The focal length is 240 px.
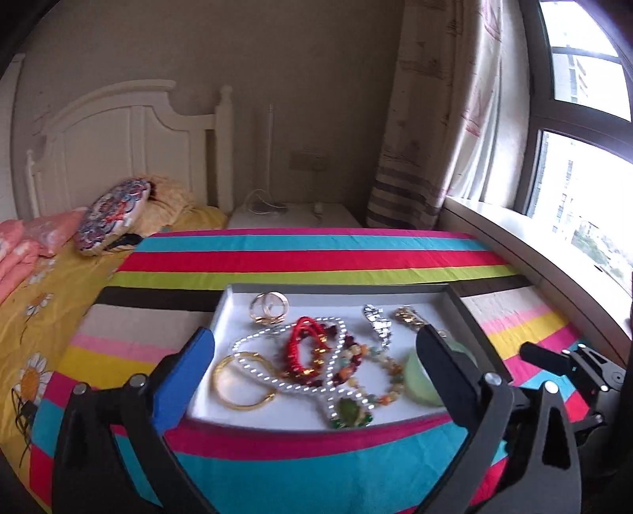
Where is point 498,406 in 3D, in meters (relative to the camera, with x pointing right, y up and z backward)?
(0.056, -0.045, -0.048)

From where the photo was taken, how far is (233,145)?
0.958 metres

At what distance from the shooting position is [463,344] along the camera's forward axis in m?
0.245

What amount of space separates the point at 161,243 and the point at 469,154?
850 millimetres

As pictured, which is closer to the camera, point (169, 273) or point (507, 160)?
point (169, 273)

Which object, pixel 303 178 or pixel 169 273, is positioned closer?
pixel 169 273

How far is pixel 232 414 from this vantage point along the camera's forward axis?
0.542 feet

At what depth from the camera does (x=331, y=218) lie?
0.989m

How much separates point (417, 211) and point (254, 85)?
0.860 metres

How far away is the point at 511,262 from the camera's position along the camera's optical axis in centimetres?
44.5

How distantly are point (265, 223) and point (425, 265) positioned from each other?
640 millimetres

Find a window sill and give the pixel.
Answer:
(534, 253)

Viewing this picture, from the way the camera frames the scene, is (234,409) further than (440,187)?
No

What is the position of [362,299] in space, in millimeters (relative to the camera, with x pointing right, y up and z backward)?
(58, -49, -297)

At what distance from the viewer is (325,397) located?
0.181m

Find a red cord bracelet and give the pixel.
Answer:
(301, 348)

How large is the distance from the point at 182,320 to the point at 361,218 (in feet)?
3.212

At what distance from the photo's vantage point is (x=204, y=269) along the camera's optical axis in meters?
0.352

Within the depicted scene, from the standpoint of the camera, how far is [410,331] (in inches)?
10.38

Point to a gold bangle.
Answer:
[241,380]

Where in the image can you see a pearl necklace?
(269, 376)
